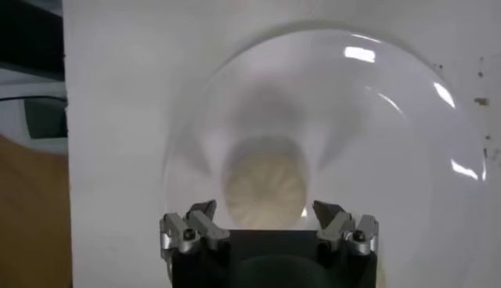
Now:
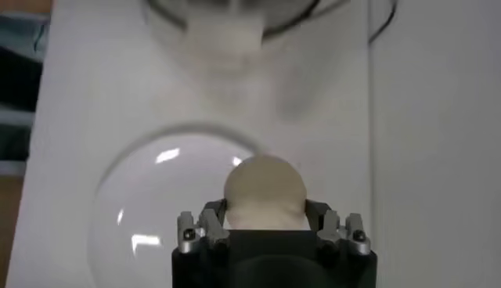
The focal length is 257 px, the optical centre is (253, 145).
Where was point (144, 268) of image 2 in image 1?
hidden
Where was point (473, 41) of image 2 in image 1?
out of view
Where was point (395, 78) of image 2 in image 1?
out of view
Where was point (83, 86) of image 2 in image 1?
out of view
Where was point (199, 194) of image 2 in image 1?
[325, 134]
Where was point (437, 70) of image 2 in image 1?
out of view
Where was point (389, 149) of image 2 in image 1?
out of view
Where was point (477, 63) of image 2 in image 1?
out of view
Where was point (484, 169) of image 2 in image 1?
out of view
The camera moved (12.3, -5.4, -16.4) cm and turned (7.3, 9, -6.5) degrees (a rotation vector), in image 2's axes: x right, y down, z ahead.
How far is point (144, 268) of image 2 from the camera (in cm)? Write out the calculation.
In image 1: hidden, so can't triangulate
Depth ~ 40.7 cm
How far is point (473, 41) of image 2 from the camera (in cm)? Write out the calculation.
In image 1: out of view, so can't triangulate
Depth ~ 32.6 cm
